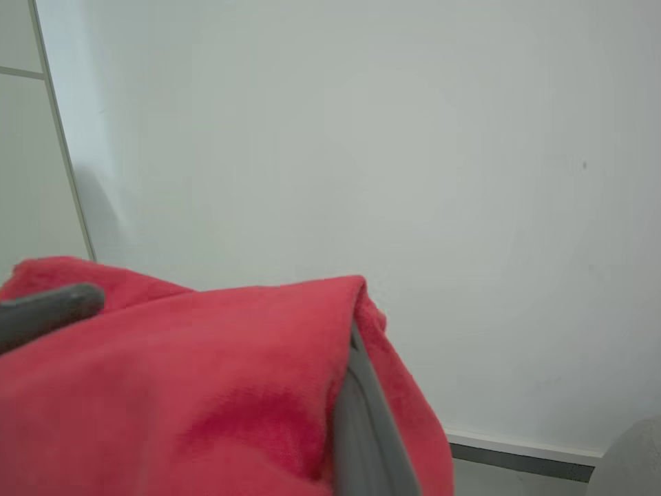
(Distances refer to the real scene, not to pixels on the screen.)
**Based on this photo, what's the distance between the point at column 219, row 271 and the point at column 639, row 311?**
831 mm.

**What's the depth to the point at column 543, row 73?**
497 mm.

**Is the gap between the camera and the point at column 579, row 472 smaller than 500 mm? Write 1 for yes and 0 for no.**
0

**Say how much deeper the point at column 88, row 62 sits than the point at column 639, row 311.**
322 mm.

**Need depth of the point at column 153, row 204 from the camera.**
874 mm.

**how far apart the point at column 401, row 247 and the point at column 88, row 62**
887 mm.

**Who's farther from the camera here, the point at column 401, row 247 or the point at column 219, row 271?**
The point at column 219, row 271.

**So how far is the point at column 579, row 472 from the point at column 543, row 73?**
702 mm.

